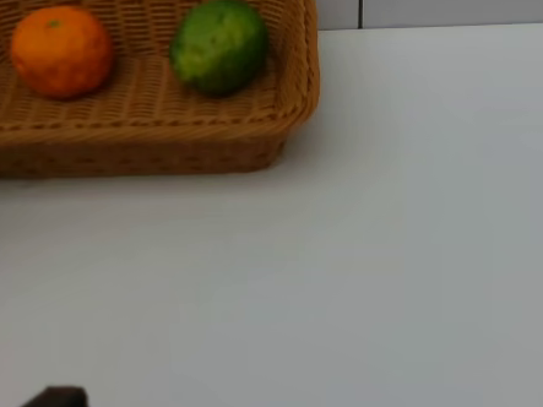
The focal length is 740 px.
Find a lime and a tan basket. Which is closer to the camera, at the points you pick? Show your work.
Lime: at (221, 41), depth ≈ 55.9 cm
Tan basket: at (145, 125), depth ≈ 49.1 cm
Depths: 49.1 < 55.9
Closer to the camera: tan basket
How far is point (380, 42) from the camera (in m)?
0.68
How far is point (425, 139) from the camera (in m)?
0.58
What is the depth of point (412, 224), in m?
0.52
